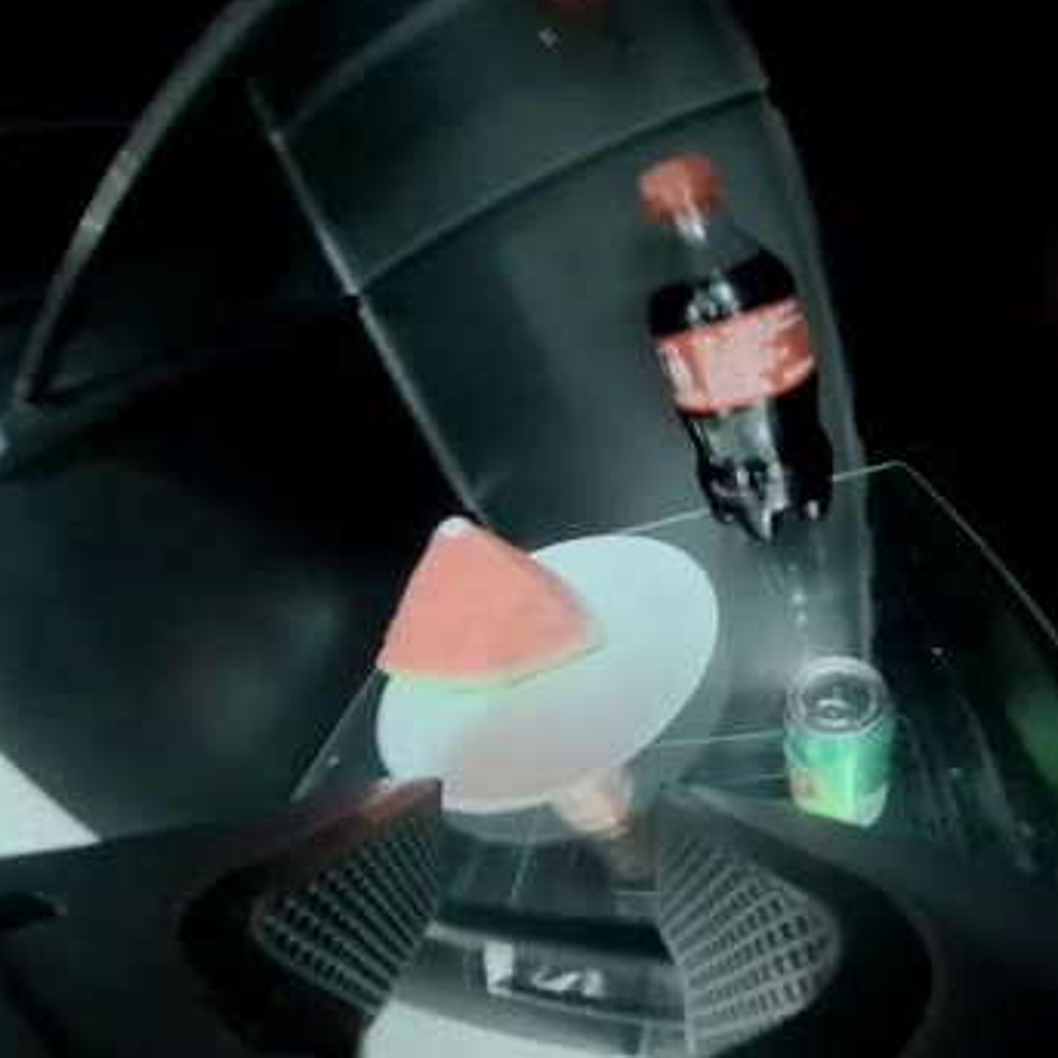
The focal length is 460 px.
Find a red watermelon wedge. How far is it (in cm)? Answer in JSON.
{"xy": [485, 612], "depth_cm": 17.9}
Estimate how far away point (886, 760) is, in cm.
22.2
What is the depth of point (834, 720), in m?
0.222
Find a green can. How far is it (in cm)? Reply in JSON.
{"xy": [837, 741], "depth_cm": 21.6}
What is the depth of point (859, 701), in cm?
21.9
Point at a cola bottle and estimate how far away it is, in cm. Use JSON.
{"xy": [732, 371], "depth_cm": 16.2}
